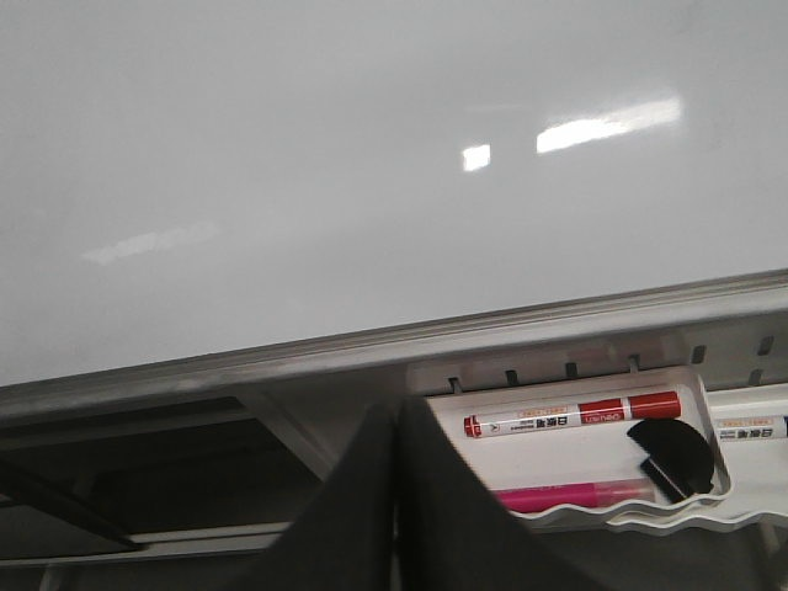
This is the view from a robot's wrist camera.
If the white tray @ (554, 457) were knocked straight sideways toward the farther of the photo's left and right edges, which edge would it head for, right or left? Left
Turned upside down by a half turn, would the image show the pink marker @ (562, 496) in its left half? Yes
Would the rail @ (494, 326) survive a crop that discards everything to the left of the gripper? Yes
